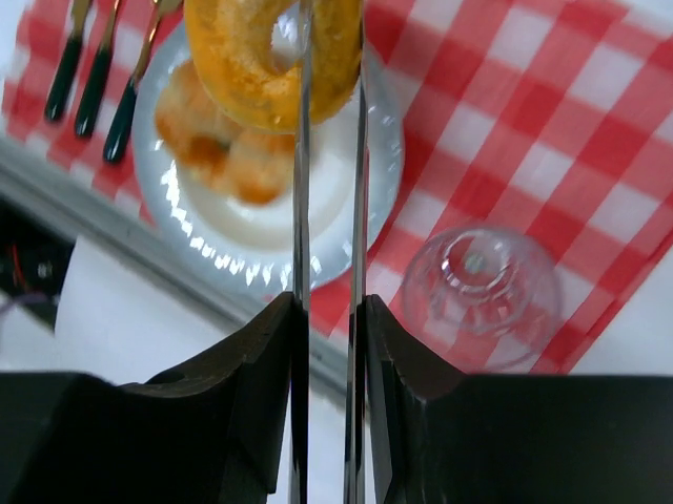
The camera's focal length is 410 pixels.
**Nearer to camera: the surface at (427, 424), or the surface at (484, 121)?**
the surface at (427, 424)

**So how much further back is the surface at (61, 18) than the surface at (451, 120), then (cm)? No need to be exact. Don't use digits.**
seven centimetres

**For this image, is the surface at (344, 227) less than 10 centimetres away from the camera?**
no

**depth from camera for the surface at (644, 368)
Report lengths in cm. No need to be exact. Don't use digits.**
twenty-nine centimetres

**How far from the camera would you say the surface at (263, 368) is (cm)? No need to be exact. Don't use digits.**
ten centimetres

